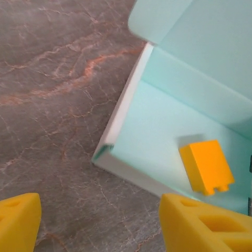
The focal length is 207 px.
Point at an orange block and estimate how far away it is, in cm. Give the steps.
Pixel: (206, 167)
Endpoints: (187, 174), (226, 160)
Apparent span = sqrt((226 - 187)^2 + (174 - 160)^2) = 41 px
True span: about 3.5 cm
Depth = focal length * true span / apparent span = 207 * 3.5 / 41 = 17.7 cm
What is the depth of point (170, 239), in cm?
8.1
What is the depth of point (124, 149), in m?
0.172
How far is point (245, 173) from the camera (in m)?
0.196
